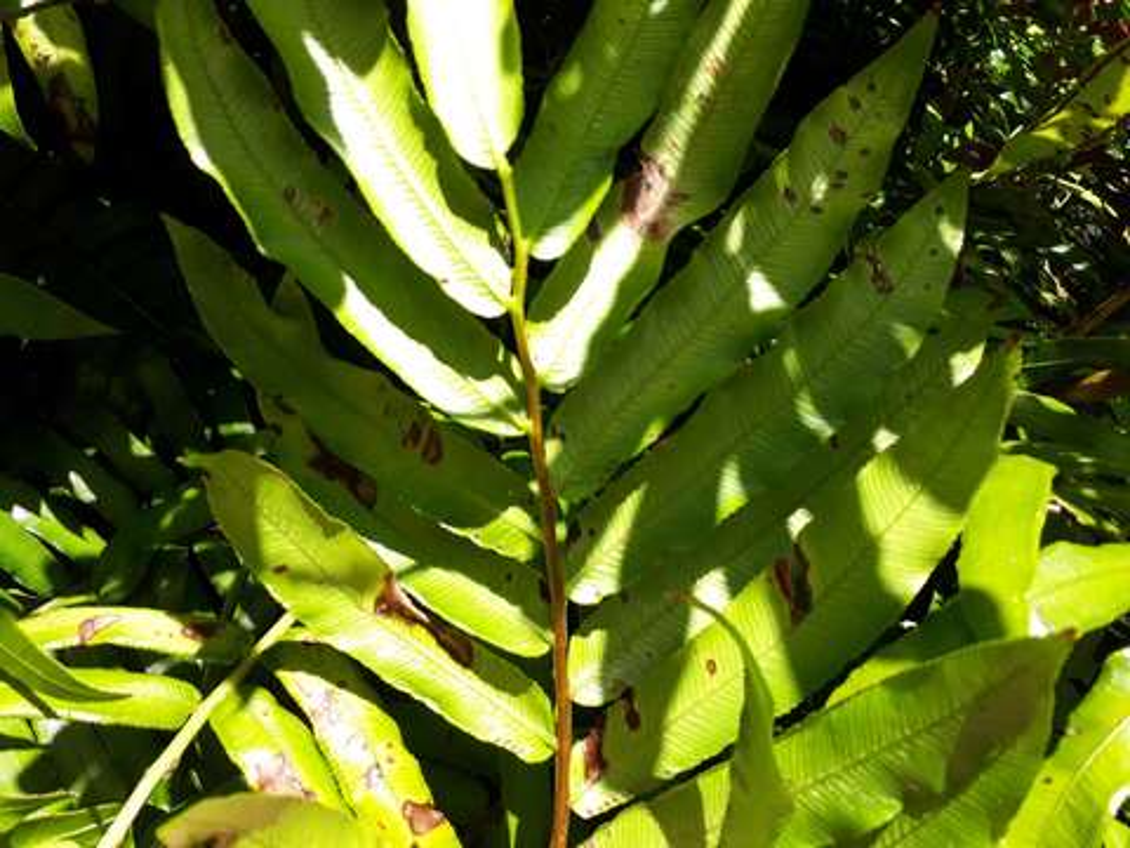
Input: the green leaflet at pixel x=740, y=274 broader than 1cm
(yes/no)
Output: yes
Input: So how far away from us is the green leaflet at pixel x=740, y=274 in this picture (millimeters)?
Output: The green leaflet at pixel x=740, y=274 sits about 503mm away.
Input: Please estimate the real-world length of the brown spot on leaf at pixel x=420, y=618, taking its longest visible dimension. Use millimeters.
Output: around 29mm
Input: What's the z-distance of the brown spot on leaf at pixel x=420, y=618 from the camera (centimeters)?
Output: I'd say 49.1cm.
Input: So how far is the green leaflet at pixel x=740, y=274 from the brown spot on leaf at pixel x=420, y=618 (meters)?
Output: Roughly 0.118m.
